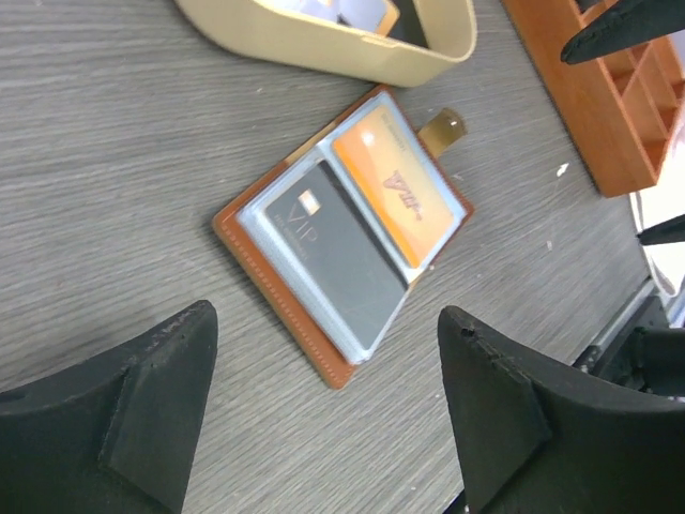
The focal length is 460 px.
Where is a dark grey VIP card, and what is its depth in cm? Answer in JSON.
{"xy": [313, 214], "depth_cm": 22.1}
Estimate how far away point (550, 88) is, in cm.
43.9
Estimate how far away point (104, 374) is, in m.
0.087
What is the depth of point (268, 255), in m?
0.206
